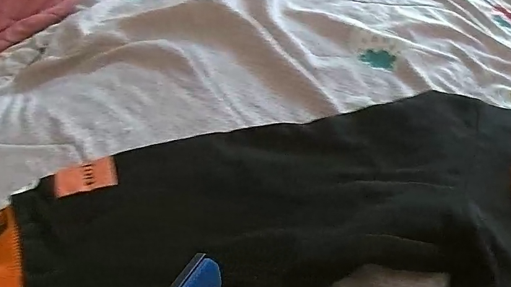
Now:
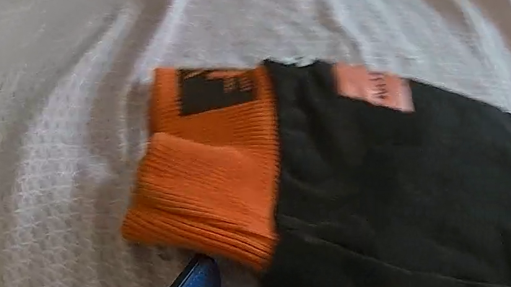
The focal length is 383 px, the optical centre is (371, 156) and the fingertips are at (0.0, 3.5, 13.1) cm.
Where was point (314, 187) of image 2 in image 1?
[43, 275]
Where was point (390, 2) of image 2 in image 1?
[116, 87]
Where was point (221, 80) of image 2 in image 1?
out of view
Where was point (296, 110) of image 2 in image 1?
[31, 224]
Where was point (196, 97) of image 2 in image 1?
out of view
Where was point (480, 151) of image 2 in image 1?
[180, 185]
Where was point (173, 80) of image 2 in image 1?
out of view
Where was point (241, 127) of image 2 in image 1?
[4, 250]
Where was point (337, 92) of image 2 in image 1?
[56, 197]
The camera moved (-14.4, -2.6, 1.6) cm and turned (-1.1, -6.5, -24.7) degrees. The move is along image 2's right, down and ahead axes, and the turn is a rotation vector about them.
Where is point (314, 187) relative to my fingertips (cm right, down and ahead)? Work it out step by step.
Same point in image 1: (43, 275)
Lens distortion: too large to triangulate
Depth ≈ 14.2 cm
Right of the camera = (x - centre x) × depth / focal length = (314 - 371) × 14.2 / 383 = -2.1 cm
Down from the camera = (y - centre y) × depth / focal length = (187 - 156) × 14.2 / 383 = 1.1 cm
From the fingertips = (right, down, depth) - fingertips = (-2.1, 1.1, 14.2) - (0.0, 3.5, 13.1) = (-2.1, -2.4, 1.1) cm
Between the fingers? no
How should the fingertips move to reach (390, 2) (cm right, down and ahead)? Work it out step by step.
Same point in image 1: (116, 87)
Lens distortion: too large to triangulate
Depth ≈ 24.6 cm
Right of the camera ≈ 1.3 cm
Down from the camera ≈ -10.5 cm
From the fingertips = (right, down, depth) - fingertips = (1.3, -10.5, 24.6) - (0.0, 3.5, 13.1) = (1.3, -14.0, 11.5) cm
Between the fingers? no
